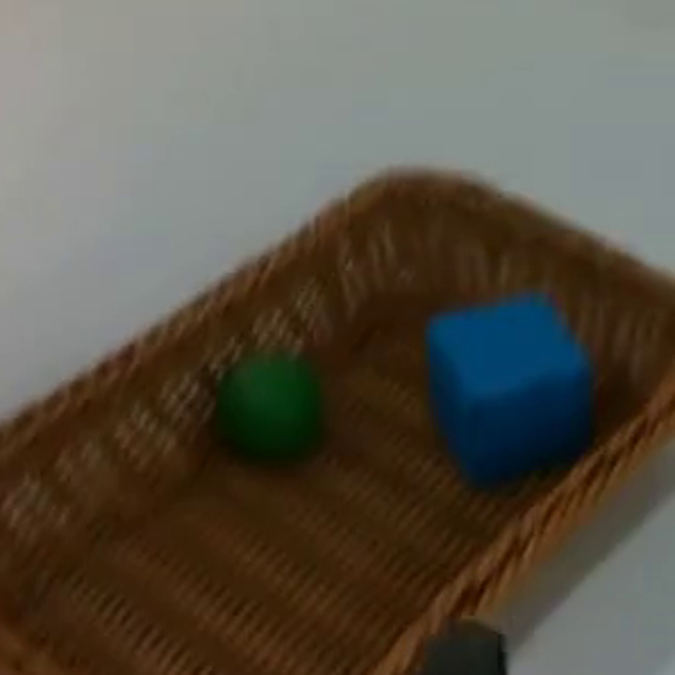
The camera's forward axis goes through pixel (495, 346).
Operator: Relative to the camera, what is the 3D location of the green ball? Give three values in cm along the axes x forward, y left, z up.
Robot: (53.8, 8.9, -2.0)
